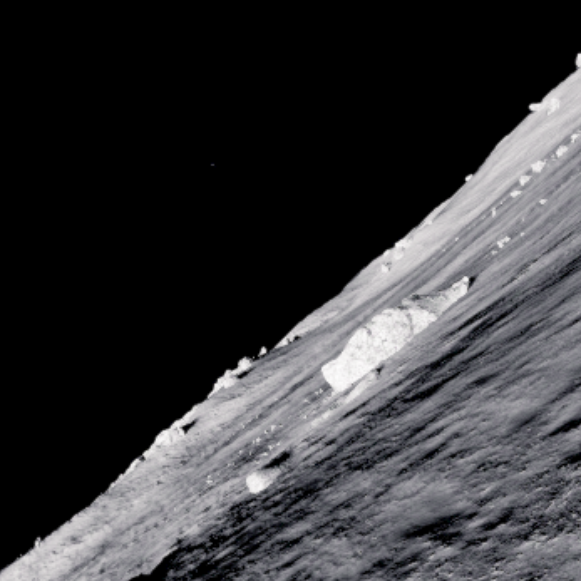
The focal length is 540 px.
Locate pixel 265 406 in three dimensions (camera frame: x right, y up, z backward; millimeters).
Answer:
(-3327, -15184, -66936)

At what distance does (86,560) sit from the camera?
53891 mm

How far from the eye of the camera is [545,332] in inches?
499

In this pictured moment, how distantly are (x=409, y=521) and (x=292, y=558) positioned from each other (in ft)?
10.9

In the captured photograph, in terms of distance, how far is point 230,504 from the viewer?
23.9m

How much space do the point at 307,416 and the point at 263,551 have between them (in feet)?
64.8

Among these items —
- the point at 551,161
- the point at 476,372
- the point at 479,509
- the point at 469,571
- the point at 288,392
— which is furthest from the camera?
the point at 551,161

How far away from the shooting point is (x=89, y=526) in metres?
71.8

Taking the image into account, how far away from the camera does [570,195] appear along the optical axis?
33712 mm

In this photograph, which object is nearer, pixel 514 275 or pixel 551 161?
pixel 514 275

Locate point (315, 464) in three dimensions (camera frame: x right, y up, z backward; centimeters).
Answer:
(83, -602, -1758)

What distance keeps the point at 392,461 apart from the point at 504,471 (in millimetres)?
4375

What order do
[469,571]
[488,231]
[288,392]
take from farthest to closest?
[288,392], [488,231], [469,571]

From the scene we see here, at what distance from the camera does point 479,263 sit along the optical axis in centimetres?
3914

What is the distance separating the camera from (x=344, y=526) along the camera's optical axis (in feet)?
32.4

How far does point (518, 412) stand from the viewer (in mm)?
9248

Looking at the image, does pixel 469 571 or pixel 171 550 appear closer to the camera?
pixel 469 571

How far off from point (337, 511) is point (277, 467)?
11.5 metres

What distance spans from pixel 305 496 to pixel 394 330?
1602cm

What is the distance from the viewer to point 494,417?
9797 millimetres

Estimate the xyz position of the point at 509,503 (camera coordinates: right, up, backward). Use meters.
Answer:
(2.75, -2.71, -6.54)

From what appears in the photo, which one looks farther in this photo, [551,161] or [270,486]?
[551,161]

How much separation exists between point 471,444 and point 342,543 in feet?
9.51
